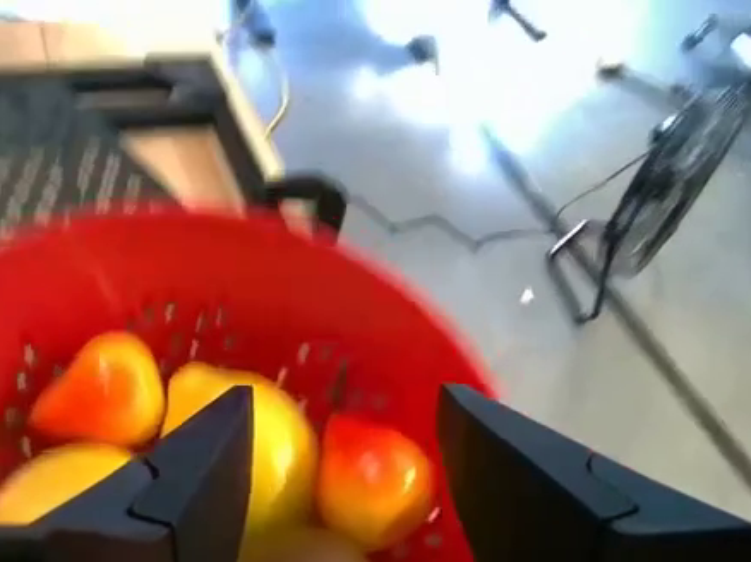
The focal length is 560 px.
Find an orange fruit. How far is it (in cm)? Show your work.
Pixel: (103, 401)
Edge pixels: (52, 382), (161, 393)
Apparent size = √((161 − 52)² + (393 − 382)²) = 110 px
Actual size ≈ 2.9 cm
Distance = focal length × actual size ÷ apparent size = 560 × 2.9 ÷ 110 = 14.8 cm
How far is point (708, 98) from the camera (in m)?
1.35
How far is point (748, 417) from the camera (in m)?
1.51
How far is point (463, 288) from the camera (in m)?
1.59
